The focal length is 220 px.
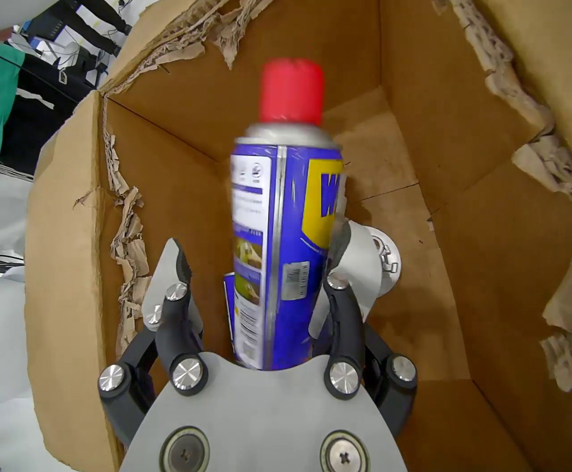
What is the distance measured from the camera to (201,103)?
20.6 centimetres

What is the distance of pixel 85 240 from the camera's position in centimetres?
14.7

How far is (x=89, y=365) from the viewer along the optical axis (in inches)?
5.17

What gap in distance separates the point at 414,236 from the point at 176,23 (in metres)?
0.253

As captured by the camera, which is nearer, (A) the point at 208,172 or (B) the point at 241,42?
(B) the point at 241,42

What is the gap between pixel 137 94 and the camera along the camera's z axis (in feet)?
0.597

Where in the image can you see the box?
(425, 111)

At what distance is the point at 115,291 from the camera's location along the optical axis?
149 mm

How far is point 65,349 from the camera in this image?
0.138m

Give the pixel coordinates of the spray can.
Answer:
(286,200)

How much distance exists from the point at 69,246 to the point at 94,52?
115.64 inches

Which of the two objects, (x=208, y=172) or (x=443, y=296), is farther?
(x=208, y=172)

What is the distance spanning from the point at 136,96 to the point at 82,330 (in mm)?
187

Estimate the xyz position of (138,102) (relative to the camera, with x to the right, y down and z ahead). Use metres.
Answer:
(-0.116, -0.118, 0.190)

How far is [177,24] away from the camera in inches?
5.59

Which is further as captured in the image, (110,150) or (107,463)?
(110,150)

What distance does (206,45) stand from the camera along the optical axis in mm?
156

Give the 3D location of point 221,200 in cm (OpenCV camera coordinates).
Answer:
(-6.5, -4.3, 29.2)

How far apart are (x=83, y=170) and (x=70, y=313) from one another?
103mm
